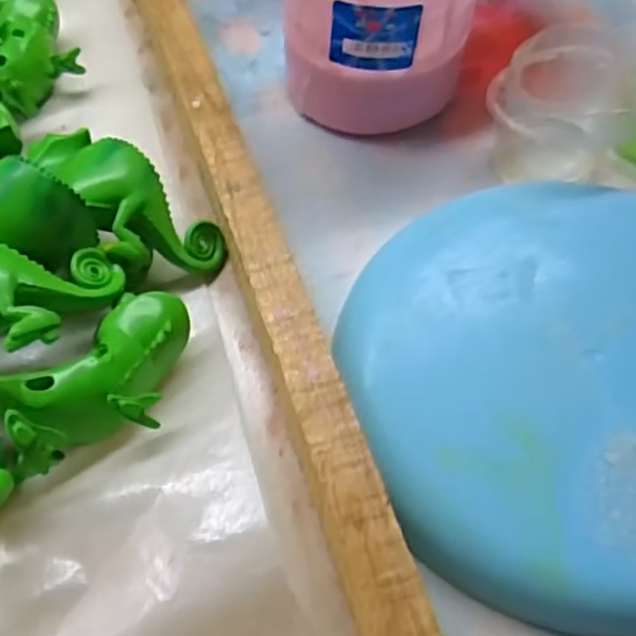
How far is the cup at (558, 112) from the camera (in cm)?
33.6
